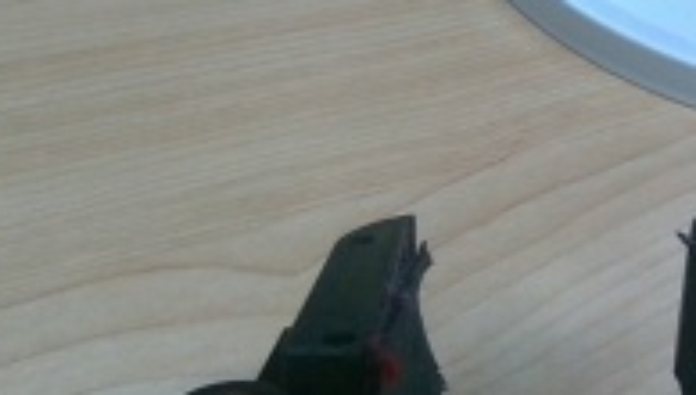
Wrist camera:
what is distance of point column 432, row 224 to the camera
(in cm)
17.7 centimeters
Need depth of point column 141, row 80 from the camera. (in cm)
21.2 centimeters
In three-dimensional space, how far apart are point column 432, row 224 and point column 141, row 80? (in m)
0.086 meters
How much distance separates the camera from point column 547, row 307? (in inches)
6.3 inches
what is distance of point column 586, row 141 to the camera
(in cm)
19.2 centimeters
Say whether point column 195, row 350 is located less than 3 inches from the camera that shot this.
No
